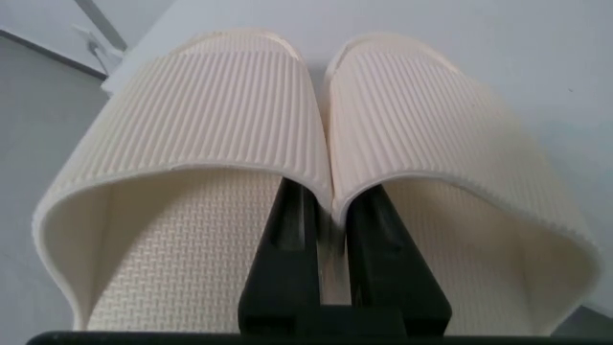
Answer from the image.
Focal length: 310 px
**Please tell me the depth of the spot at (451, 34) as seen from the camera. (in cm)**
Roughly 26.9 cm.

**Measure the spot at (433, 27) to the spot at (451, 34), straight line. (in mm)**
approx 17 mm

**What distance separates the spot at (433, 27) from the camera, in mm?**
The camera is 275 mm from the spot at (433, 27).

